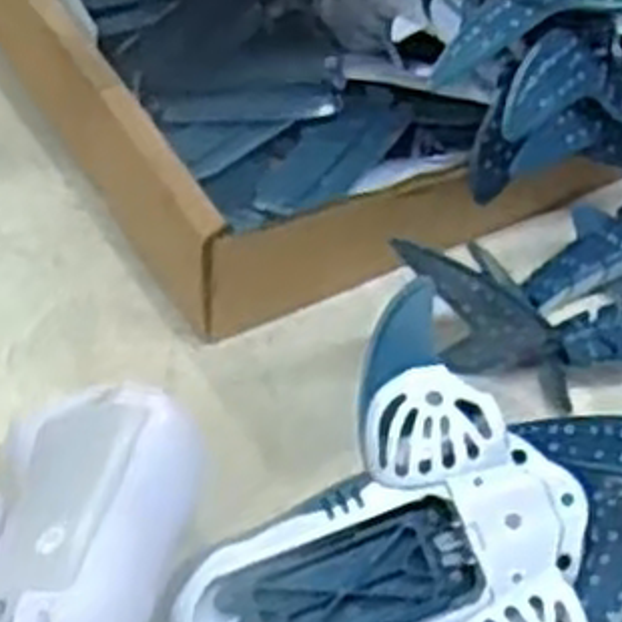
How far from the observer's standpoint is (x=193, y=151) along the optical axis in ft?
1.866

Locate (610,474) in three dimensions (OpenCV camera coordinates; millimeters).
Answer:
(102, 56, 488)

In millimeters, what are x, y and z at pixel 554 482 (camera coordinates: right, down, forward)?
(70, 49, 413)

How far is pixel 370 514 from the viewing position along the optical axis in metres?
0.410

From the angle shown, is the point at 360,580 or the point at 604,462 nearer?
the point at 360,580

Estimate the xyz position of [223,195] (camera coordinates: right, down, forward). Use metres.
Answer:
(-0.033, -0.044, 0.547)

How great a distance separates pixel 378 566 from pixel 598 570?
0.084 meters

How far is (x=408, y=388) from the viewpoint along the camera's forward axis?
0.421 m

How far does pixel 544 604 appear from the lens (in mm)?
403

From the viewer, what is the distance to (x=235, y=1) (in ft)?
2.034

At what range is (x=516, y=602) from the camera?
1.323 ft

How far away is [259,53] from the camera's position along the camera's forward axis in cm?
60.5

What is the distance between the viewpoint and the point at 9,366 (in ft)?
1.694

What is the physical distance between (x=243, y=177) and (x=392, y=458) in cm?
17.9

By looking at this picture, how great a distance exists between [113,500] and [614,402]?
0.206 m

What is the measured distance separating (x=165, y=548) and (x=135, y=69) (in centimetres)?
24.6

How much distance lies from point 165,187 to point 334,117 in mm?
99

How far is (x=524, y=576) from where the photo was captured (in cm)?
40.5

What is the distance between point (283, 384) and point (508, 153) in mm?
115
